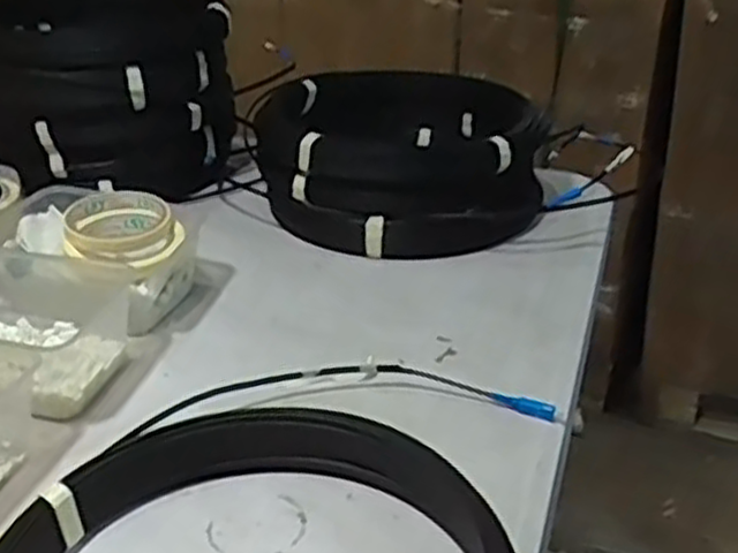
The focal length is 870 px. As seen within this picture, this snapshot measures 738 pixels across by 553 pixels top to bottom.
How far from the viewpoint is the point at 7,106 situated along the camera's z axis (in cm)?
83.7

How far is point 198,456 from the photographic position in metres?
0.56

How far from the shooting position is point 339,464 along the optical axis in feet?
1.81

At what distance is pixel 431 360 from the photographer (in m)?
0.67

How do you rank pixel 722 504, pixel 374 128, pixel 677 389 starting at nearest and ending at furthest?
pixel 374 128, pixel 722 504, pixel 677 389

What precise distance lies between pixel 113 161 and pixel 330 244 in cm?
23.8

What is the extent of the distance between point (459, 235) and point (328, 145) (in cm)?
14.6

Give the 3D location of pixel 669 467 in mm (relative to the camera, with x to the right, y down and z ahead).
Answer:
(549, 349, 1606)

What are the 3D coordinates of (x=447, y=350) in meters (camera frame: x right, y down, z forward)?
(0.062, 0.058, 0.682)

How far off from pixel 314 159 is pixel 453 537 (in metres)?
0.41

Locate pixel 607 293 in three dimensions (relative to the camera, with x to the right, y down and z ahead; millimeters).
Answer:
(440, 31, 1622)

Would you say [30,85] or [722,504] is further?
[722,504]

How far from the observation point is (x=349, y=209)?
81.3 cm

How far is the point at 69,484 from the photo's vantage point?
0.50 m

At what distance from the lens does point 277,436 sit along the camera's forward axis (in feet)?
1.81

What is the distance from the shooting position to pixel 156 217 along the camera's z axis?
0.75m

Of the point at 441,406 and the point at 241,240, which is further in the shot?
the point at 241,240

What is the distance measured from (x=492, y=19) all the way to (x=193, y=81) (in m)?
0.64

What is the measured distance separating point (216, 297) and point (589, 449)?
104.8 cm

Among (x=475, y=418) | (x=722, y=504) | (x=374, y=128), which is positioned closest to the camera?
(x=475, y=418)

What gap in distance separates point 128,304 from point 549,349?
335 millimetres

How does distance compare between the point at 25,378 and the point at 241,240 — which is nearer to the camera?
the point at 25,378

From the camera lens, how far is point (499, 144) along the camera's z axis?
787 mm
